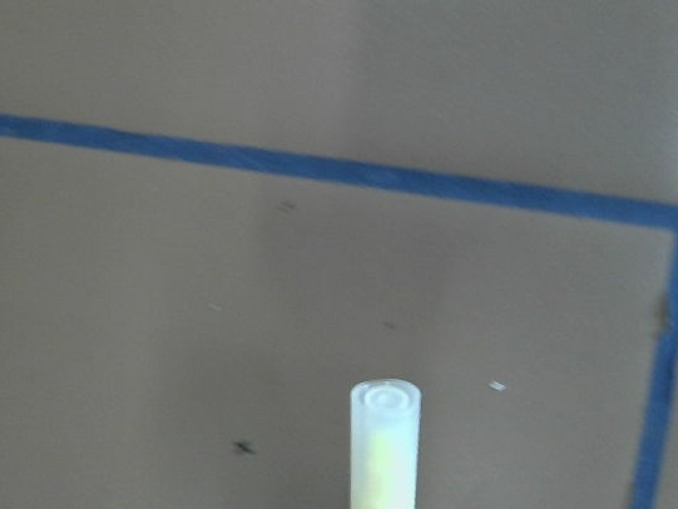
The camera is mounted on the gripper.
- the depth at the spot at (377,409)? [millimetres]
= 136
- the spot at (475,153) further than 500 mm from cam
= no
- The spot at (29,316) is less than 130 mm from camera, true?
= no
